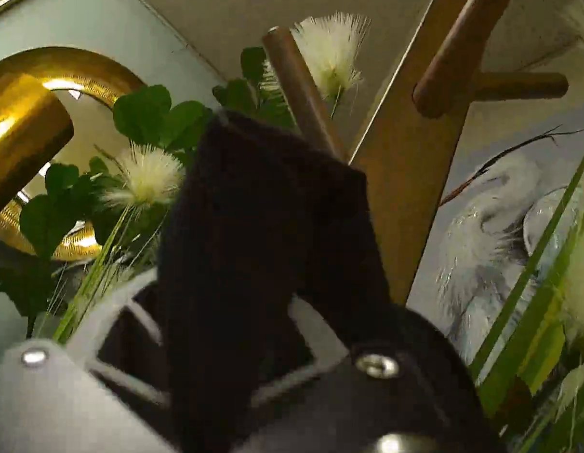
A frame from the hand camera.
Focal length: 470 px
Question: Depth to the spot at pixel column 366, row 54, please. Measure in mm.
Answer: Roughly 1526 mm.

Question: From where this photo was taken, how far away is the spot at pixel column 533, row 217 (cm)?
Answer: It's roughly 86.0 cm from the lens.

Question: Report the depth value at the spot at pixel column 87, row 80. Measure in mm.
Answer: Approximately 1472 mm.

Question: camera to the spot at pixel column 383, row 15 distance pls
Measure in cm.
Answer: That's 139.8 cm.

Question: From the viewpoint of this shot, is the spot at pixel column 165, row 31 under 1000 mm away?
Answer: no

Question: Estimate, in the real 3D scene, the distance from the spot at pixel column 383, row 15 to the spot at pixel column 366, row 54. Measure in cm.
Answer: 15.6 cm

